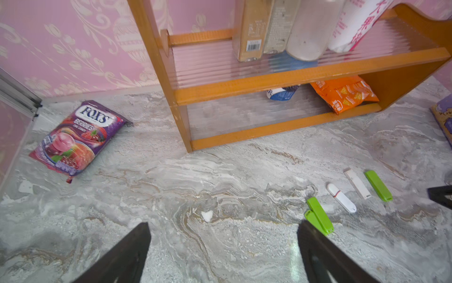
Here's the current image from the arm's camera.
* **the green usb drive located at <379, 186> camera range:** 317 mm
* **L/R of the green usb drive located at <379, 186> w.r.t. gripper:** Right
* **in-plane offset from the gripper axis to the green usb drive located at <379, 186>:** Right by 311 mm, down by 134 mm
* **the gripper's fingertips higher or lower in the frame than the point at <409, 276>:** Higher
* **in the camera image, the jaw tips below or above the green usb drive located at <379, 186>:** Below
